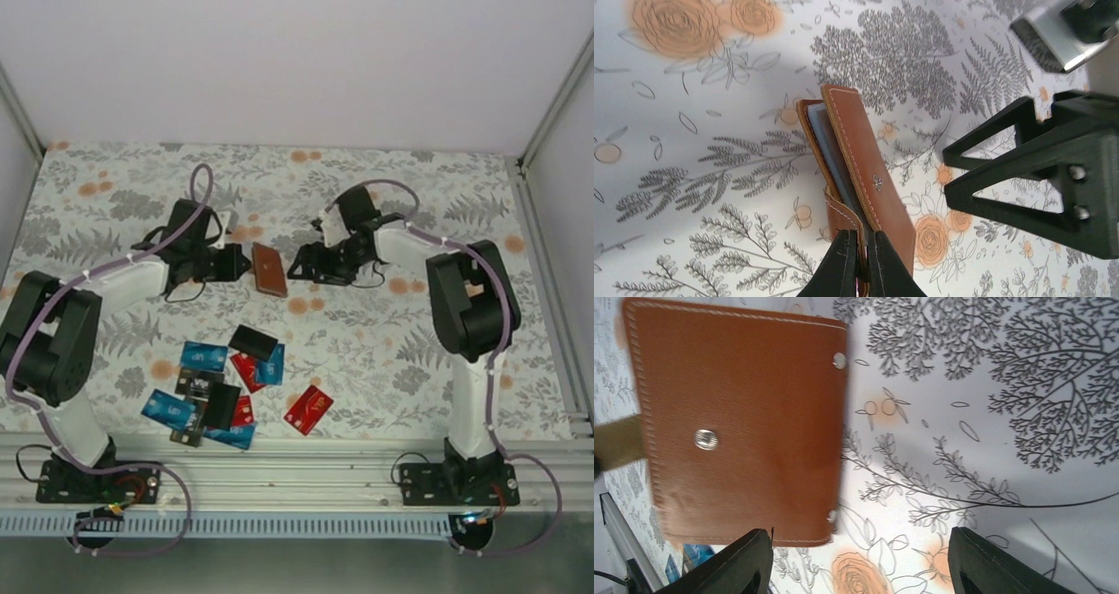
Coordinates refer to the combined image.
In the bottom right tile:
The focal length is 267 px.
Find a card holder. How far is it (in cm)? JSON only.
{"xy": [742, 421], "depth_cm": 11.1}
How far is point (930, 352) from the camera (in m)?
0.095
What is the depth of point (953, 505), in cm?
9.8
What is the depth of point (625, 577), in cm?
46.8
